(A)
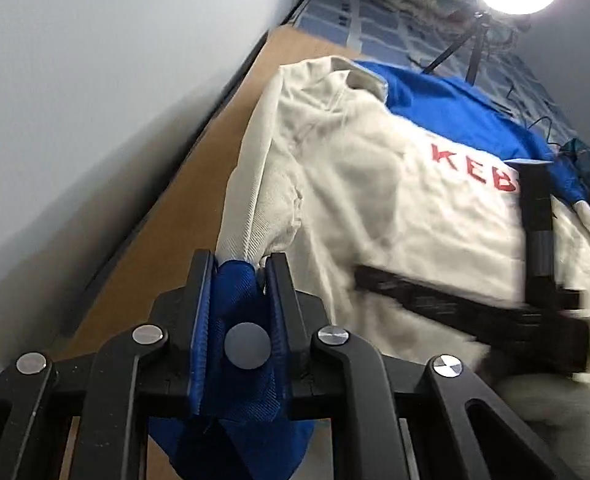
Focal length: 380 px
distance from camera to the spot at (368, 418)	6 cm
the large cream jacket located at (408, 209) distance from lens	38 cm
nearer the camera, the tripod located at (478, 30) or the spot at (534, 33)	the tripod located at (478, 30)
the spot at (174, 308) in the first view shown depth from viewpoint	9 cm
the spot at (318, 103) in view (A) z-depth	38 cm
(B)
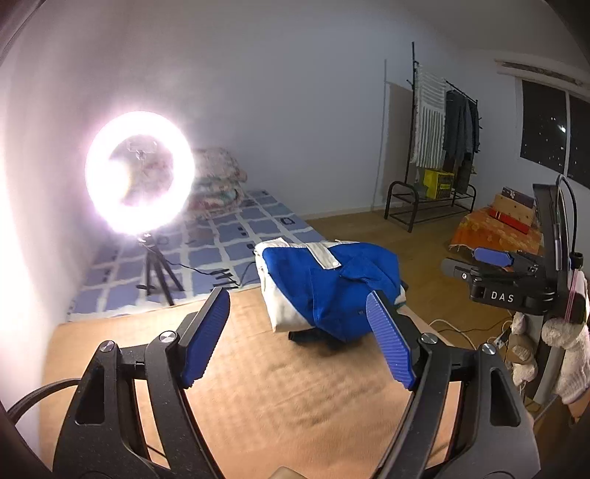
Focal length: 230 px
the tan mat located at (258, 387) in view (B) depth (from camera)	34 cm
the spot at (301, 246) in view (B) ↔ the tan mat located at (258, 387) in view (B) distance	36 cm
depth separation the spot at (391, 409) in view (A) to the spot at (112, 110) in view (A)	13 cm
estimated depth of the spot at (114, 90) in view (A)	18 cm
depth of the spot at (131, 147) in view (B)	38 cm
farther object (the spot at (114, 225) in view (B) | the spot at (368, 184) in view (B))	the spot at (368, 184) in view (B)
